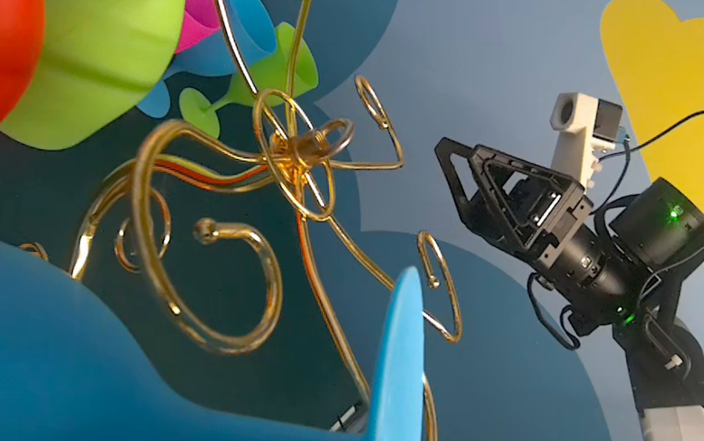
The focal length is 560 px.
- How far into the scene is point (628, 251), counting from the camera?
- 18.9 inches
- How far back from the lens is point (520, 357)?
- 33.4 inches
- Can you tell how far point (505, 49) is from the camera?
- 31.8 inches
